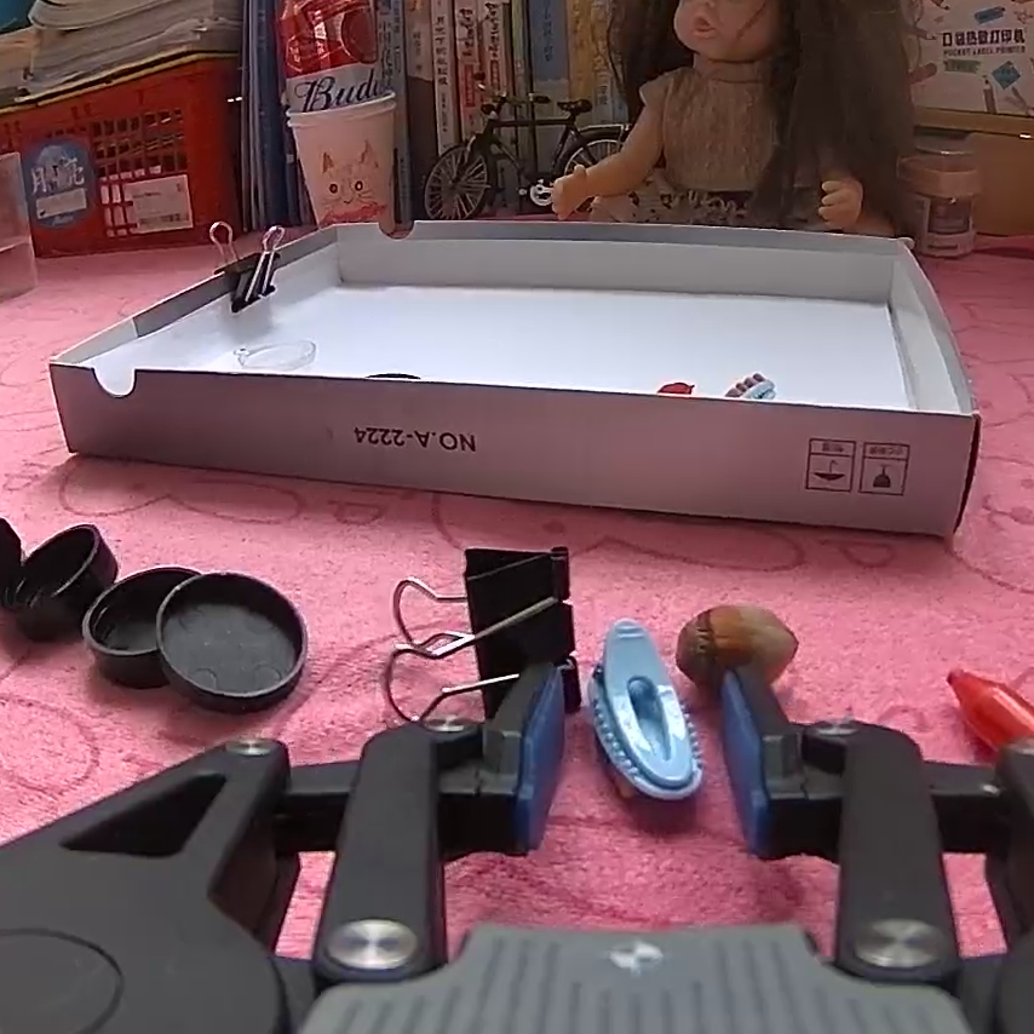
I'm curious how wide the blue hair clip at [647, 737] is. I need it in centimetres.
Approximately 1.6 centimetres.
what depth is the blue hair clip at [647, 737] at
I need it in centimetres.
Approximately 15.9 centimetres.
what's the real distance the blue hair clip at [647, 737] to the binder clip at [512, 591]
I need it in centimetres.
Approximately 3.7 centimetres.
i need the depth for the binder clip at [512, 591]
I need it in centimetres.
Approximately 15.1 centimetres.
